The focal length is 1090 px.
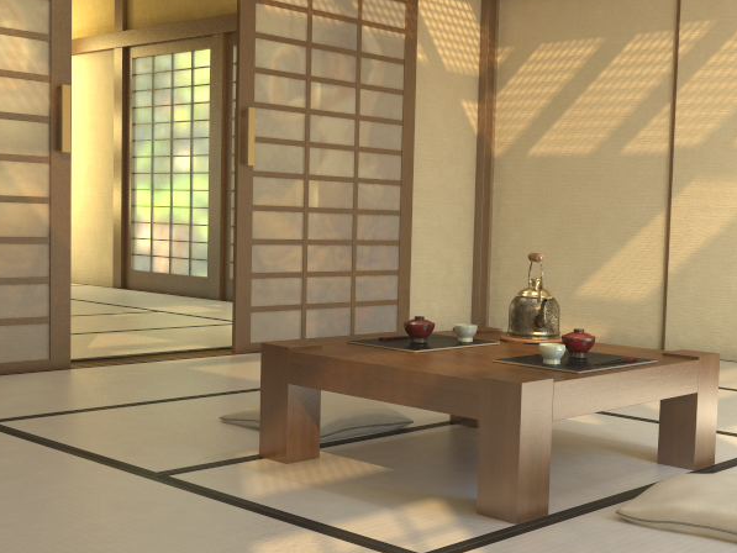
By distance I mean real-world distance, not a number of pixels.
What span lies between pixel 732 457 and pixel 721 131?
309 cm

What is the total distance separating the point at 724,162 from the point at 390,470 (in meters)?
3.67

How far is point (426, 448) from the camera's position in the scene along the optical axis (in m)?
3.51

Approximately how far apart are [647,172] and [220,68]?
4208 millimetres

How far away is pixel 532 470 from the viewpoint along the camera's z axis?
2.67 m

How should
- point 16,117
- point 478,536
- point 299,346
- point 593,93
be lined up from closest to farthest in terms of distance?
point 478,536 < point 299,346 < point 16,117 < point 593,93

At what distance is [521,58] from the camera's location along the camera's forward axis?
7115mm

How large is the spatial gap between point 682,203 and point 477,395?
392 cm

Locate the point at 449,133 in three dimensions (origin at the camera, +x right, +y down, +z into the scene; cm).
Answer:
(53, -92, 708)

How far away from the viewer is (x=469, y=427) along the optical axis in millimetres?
3878

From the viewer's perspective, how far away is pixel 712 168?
6.11 metres

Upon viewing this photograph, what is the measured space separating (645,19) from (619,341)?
194 cm

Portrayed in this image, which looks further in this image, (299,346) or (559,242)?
(559,242)

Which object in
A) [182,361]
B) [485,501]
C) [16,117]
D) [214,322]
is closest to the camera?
[485,501]

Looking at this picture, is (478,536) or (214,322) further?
(214,322)

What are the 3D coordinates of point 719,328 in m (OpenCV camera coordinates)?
(2.00, 0.30, 6.09)

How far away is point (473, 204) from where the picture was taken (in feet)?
23.9

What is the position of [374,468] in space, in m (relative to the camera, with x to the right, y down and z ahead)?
(0.02, 0.57, 3.23)

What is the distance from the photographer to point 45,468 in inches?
125

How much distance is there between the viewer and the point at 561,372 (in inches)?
114

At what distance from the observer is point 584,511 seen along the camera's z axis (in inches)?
109

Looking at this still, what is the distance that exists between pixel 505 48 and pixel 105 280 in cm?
515
